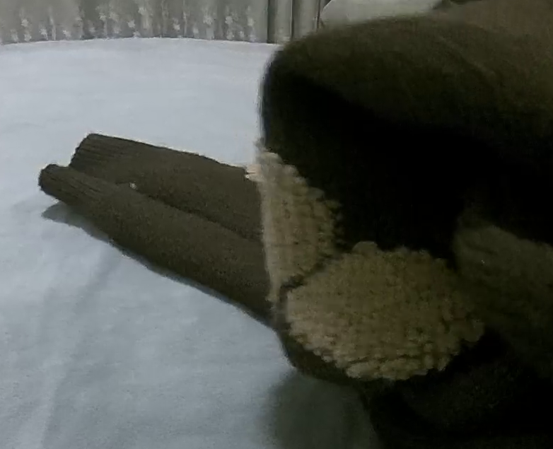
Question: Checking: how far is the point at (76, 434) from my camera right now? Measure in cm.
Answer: It's about 16.3 cm away.

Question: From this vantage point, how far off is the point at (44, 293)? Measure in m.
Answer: Looks like 0.239 m.

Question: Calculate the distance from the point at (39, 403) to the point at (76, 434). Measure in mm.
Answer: Close to 22 mm.

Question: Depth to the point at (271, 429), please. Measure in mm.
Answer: Close to 179 mm.

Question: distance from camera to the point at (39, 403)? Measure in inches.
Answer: 6.8 in.

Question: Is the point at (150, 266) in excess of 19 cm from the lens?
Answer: yes

